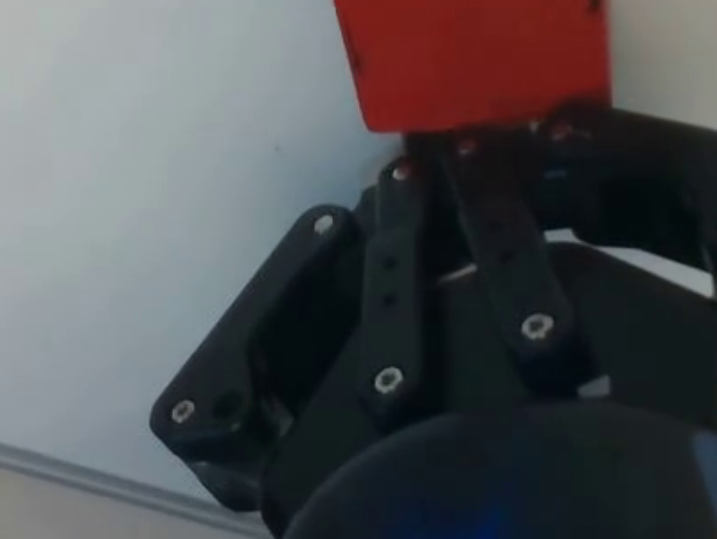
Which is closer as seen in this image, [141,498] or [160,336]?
[160,336]

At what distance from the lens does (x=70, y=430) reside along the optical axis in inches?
16.73

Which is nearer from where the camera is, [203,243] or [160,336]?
[203,243]

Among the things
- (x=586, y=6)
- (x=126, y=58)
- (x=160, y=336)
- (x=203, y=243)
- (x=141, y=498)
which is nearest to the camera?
(x=586, y=6)

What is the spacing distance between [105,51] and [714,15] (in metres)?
0.157

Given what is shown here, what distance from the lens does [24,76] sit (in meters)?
0.307

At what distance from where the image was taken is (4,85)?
31.0 cm

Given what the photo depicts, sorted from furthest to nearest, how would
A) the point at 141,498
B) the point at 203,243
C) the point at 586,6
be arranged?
the point at 141,498 → the point at 203,243 → the point at 586,6

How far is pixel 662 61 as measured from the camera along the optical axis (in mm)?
275

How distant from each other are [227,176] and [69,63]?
0.055m

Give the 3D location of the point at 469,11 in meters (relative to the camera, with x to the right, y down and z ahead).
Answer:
(0.019, -0.045, 0.192)

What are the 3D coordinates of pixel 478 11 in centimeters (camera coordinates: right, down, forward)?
(2.1, -4.5, 19.2)

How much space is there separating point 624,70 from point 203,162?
12.1 cm

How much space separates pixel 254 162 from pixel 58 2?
0.070m

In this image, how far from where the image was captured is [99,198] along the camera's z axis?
1.104 feet

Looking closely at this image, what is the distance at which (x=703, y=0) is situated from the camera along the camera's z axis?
262 millimetres

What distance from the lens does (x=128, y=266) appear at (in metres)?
0.357

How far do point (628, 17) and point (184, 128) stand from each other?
125 millimetres

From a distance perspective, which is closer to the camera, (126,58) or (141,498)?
(126,58)

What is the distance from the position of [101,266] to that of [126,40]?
0.304ft

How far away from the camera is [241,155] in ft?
1.037

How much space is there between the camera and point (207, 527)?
47.4 centimetres

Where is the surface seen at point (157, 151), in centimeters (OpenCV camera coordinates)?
(-5.9, -3.5, 32.0)
